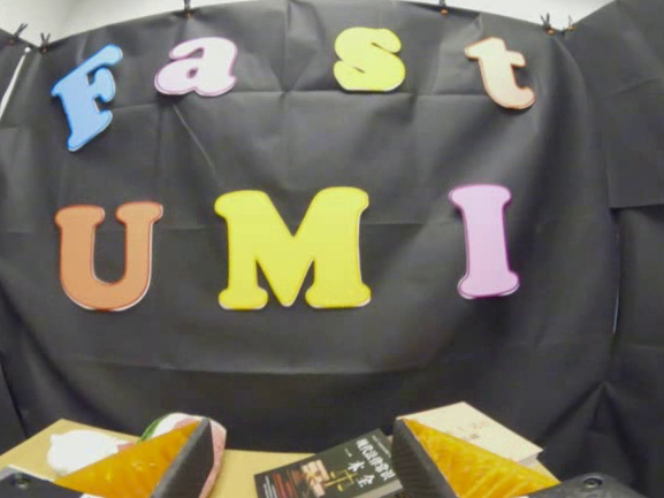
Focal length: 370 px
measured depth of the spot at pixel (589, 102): 33.2 inches.
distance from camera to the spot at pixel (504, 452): 18.0 inches.
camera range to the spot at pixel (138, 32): 34.4 inches.
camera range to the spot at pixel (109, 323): 31.5 inches.
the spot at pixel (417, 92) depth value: 34.6 inches.
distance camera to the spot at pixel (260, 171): 33.2 inches.
